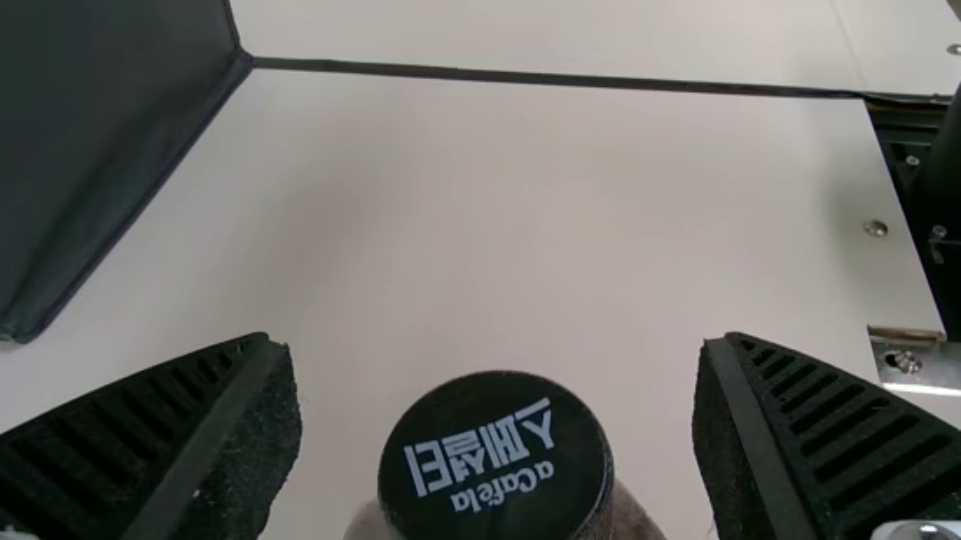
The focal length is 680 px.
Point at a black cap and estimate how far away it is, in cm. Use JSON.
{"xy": [497, 476], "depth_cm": 10.9}
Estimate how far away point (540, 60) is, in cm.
53.5
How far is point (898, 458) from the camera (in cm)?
8.4
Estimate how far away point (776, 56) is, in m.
0.540
